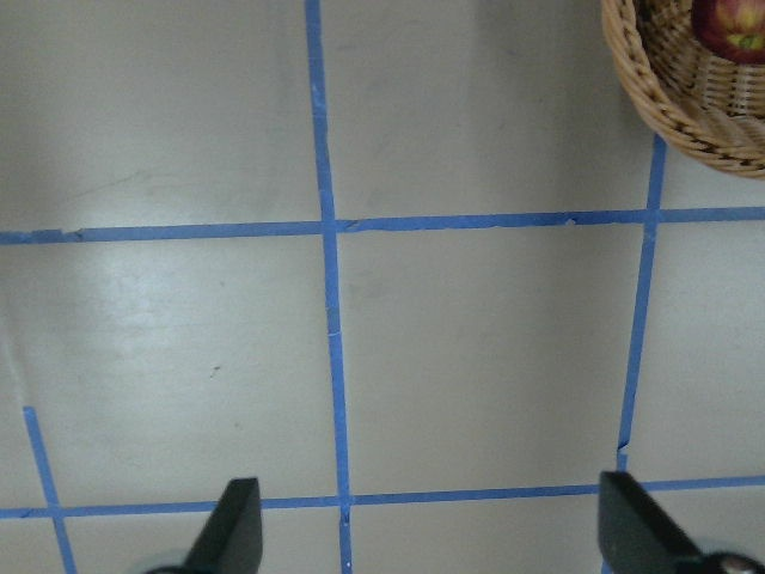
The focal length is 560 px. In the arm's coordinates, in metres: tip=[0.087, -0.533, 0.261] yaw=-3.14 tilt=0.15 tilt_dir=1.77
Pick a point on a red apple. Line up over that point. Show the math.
Red apple: pixel (729, 26)
Going straight down, the gripper lands at: (392, 280)
Gap right in the image ≈ 0.208 m
Gap up in the image ≈ 0.164 m
Image right, in the arm's axes = (cos(yaw), sin(yaw)) = (cos(-3.14), sin(-3.14)) = (-1.000, -0.002)
Image up, in the arm's axes = (-sin(yaw), cos(yaw)) = (0.002, -1.000)
Move = gap right * image right + gap up * image up = 0.208 * (-1.000, -0.002) + 0.164 * (0.002, -1.000) = (-0.208, -0.164) m
New position = tip + move = (0.087, -0.533) + (-0.208, -0.164) = (-0.121, -0.697) m
Length of the move = sqrt((-0.208)^2 + (-0.164)^2) = 0.265 m
Lined up already (within 0.02 m)? 0.265 >= 0.02, so no
